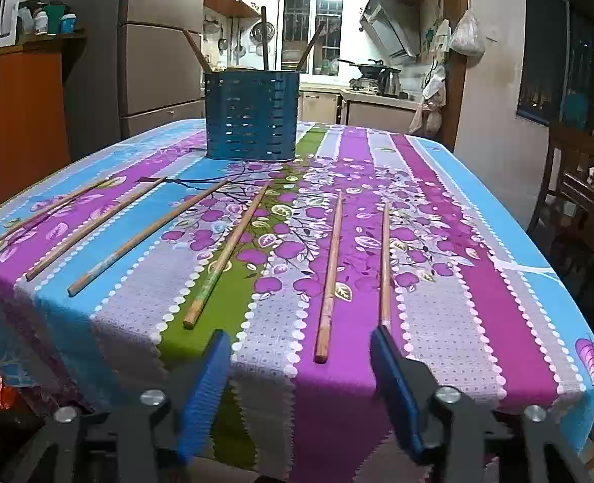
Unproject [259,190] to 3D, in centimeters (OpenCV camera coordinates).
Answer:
(-4.5, -6.1, 36.5)

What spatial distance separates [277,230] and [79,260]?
0.18 meters

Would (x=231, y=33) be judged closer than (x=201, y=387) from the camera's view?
No

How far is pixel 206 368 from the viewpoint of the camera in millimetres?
91

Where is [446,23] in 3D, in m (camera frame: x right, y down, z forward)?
(0.801, -1.204, 1.247)

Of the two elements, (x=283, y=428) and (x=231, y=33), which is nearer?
(x=283, y=428)

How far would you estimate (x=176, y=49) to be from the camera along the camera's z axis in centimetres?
107.8

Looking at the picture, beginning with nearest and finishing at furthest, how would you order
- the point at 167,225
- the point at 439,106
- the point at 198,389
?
the point at 198,389 → the point at 167,225 → the point at 439,106

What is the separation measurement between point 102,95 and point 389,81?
1807 millimetres

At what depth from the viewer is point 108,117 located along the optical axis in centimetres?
93.0

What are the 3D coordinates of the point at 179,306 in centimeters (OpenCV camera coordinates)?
(-7.7, 4.1, 19.0)

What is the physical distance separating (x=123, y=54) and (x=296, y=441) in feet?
3.84

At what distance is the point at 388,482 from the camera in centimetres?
17.9

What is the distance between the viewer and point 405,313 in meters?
0.19

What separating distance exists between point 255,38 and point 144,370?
3.83m

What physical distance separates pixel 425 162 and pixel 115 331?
1.840 feet

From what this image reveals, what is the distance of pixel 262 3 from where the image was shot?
2.81m

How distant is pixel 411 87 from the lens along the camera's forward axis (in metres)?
2.24

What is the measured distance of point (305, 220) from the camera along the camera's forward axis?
0.30 meters

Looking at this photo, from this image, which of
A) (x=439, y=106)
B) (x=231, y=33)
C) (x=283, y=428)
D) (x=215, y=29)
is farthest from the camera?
(x=231, y=33)

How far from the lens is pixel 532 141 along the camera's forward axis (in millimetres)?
1372

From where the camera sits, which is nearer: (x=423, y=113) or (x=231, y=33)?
(x=423, y=113)

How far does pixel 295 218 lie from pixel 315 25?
3.77 metres
